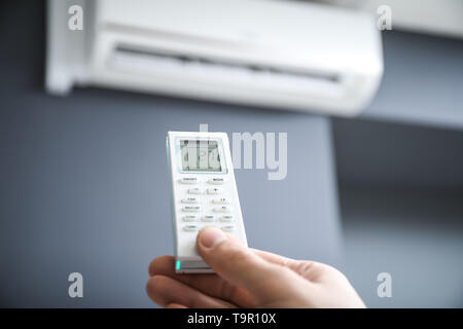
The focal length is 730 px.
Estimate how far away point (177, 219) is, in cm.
54.7
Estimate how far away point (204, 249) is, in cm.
52.2
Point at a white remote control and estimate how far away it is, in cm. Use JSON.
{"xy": [202, 193], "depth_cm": 56.9}
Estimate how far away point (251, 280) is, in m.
0.51
